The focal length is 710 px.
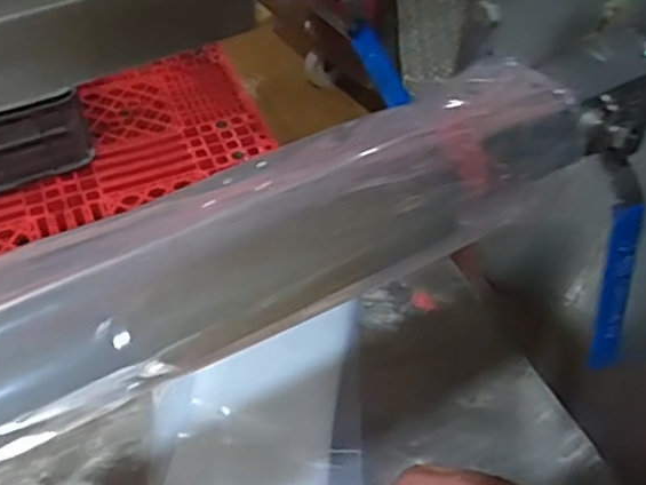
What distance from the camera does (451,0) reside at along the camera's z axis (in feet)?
5.46

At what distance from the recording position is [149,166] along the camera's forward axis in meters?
1.92

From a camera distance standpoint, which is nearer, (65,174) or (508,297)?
(508,297)

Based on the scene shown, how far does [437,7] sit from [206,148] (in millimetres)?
710

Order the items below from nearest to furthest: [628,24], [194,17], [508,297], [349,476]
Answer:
[628,24] → [194,17] → [349,476] → [508,297]

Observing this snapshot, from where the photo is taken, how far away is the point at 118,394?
38.9cm

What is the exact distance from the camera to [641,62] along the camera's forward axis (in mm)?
551

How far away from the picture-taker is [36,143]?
5.937 ft

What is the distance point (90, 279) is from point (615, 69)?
0.41 m

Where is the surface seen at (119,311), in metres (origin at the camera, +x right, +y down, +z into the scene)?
(-0.103, 0.035, 0.365)

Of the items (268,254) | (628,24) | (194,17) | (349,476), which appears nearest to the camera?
(268,254)

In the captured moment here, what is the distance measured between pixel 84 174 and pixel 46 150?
110 millimetres

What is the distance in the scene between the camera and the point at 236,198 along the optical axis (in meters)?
0.41

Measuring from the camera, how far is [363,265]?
43.2 cm

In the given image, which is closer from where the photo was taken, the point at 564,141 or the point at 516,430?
the point at 564,141

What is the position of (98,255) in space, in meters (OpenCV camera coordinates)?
(-0.120, 0.007, 0.385)

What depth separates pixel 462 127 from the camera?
437 mm

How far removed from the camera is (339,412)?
0.93 meters

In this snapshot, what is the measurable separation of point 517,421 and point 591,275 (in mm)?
209

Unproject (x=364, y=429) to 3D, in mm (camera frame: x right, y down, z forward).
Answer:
(53, 238, 909)

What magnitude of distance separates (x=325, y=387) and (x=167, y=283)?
0.62m

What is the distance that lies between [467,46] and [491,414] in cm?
48.0

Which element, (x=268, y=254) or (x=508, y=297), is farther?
(x=508, y=297)
